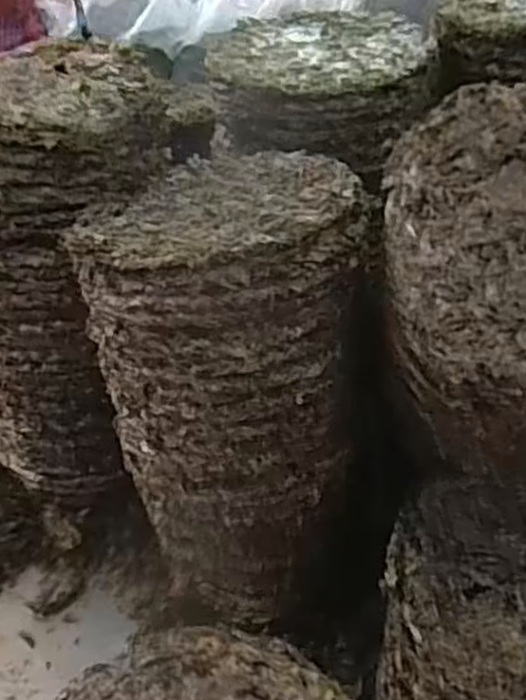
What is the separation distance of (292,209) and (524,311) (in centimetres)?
14.9

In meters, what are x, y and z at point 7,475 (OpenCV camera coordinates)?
(-0.273, 0.135, 0.743)

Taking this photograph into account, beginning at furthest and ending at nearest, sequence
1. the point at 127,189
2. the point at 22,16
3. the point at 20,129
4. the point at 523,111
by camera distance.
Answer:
1. the point at 22,16
2. the point at 127,189
3. the point at 20,129
4. the point at 523,111

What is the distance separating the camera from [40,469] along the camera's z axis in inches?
27.10

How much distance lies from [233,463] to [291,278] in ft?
0.46

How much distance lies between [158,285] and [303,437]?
147mm

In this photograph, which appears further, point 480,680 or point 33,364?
point 33,364

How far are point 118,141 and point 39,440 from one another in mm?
287

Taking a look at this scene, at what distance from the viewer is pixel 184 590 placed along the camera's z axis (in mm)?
621

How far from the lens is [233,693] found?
0.34m

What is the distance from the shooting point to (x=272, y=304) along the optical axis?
0.43 meters

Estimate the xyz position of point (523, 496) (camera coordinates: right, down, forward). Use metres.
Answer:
(0.184, 0.105, 0.512)

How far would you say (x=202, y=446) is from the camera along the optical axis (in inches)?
19.28

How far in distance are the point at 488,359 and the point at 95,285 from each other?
0.24 m

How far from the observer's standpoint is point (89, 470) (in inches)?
26.98

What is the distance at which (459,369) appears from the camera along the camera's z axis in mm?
405

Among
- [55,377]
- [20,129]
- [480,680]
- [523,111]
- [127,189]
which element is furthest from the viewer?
[55,377]

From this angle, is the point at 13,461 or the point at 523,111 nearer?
the point at 523,111

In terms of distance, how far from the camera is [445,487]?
0.51 m

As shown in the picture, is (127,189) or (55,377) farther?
(55,377)

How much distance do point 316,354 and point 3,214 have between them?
0.858 ft

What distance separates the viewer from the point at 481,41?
2.275 feet

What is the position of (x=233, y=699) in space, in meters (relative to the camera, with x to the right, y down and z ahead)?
(-0.015, 0.172, 0.340)
